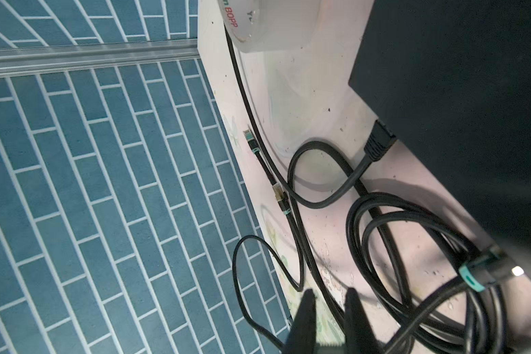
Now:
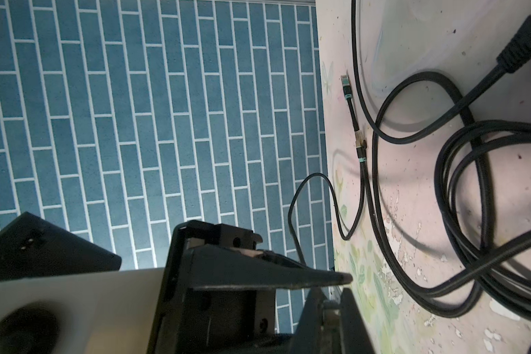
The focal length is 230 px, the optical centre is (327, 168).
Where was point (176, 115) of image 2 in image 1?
[38, 222]
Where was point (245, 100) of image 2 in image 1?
[140, 175]
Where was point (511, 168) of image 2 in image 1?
[403, 229]
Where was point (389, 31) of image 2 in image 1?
[277, 98]
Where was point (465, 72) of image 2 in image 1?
[347, 145]
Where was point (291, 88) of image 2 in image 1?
[195, 147]
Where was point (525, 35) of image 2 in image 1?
[378, 136]
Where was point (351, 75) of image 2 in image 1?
[253, 134]
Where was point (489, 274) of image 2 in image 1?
[414, 322]
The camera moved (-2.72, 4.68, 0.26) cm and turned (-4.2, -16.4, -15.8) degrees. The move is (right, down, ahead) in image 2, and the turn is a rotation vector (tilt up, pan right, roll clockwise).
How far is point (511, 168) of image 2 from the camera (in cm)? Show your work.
In image 1: (403, 229)
Lens distortion: small
Without the rotation = (403, 229) rotated by (4.2, 16.4, 15.8) degrees = (461, 249)
Parallax in y = 249 − 168 = 81 px
Pixels from centre = 249 − 168 = 81 px
Depth = (focal length × move down − pixels from centre × move ahead) ÷ parallax = (230 × 4.68 − 81 × 0.26) ÷ 81 = (1076.4 − 21.06) ÷ 81 = 1055.34 ÷ 81 = 13.0 cm
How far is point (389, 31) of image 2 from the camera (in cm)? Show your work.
In image 1: (277, 98)
Lens distortion: small, but non-square pixels can throw off triangulation
Depth by eye ≈ 25.3 cm
